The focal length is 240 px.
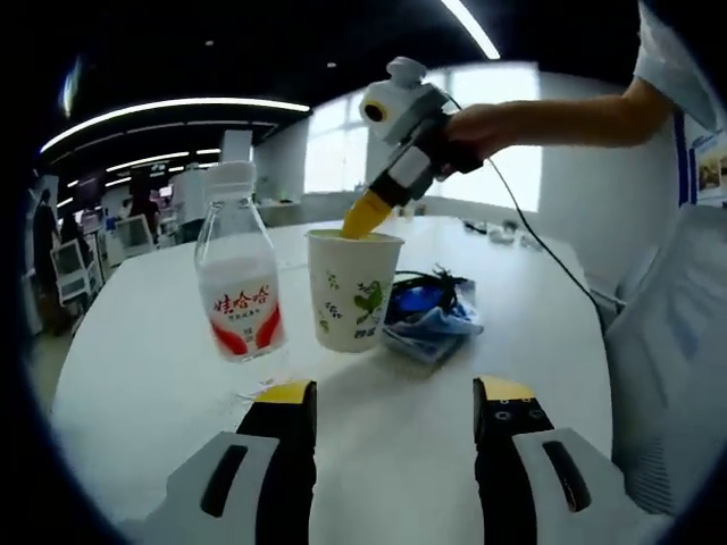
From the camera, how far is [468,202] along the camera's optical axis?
8.162ft

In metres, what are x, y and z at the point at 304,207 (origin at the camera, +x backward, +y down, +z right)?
(-2.280, -0.744, -0.840)

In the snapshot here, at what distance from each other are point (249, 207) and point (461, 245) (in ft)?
2.535

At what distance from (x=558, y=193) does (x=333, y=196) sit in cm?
234.0

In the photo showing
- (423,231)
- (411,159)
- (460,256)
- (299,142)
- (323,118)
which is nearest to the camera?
(411,159)

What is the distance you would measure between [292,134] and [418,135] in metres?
5.415

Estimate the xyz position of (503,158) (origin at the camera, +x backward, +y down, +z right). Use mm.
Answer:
(-2110, -1294, 1238)

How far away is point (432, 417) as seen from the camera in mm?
165

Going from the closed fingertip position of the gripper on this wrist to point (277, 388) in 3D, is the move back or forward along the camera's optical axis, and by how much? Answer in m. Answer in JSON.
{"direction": "back", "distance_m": 0.031}

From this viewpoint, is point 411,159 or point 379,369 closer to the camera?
point 411,159

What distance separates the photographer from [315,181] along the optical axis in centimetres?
400.3

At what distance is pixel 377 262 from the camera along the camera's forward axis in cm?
15.9

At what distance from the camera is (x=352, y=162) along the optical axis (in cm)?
339.2

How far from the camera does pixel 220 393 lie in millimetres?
156

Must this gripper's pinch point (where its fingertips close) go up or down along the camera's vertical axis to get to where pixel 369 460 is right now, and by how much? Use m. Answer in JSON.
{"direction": "down", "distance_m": 0.068}

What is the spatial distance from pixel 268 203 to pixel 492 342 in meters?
3.583

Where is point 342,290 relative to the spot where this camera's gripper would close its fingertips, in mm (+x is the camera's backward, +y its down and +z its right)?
(-36, -44, -28)

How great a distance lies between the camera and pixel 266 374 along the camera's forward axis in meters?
0.193

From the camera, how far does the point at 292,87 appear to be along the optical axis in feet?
10.048

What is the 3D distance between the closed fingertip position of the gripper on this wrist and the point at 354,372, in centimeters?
9.8

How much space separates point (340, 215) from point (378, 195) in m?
2.394

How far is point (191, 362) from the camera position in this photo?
180mm

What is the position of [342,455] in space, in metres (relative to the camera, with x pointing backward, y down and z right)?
(-0.128, 0.117, -0.030)

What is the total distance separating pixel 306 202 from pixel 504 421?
99.35 inches

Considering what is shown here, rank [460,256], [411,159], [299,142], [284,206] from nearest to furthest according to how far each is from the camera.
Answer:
[411,159], [460,256], [284,206], [299,142]

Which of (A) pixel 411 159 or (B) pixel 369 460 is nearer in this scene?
(B) pixel 369 460

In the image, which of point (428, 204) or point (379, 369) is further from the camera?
point (428, 204)
